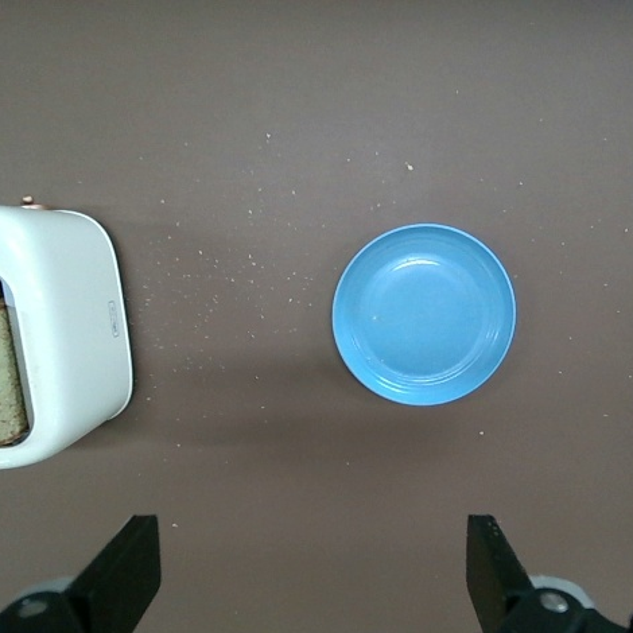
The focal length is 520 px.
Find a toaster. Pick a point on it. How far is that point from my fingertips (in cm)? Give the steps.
Where the fingertips would meet: pixel (315, 526), depth: about 16.4 cm
Toaster: pixel (45, 261), depth: about 43.0 cm
Ahead = object depth - fingertip depth = 43.0 - 16.4 = 26.6 cm
Right of the fingertips: about -24.1 cm
Down from the fingertips: about -11.8 cm
Total distance = sqrt(ahead^2 + right^2 + down^2) = sqrt(26.6^2 + (-24.1)^2 + (-11.8)^2) = 37.8 cm
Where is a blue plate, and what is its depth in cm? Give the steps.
Position in the image: (422, 310)
Edges: (333, 314), (515, 314)
Size in pixels = 515 - 333 = 182 px
Real size: about 19.7 cm
Depth = focal length * real size / size in pixels = 520 * 19.7 / 182 = 56.3 cm
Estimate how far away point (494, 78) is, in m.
0.549
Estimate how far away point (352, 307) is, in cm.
57.2
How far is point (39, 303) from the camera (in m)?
0.423
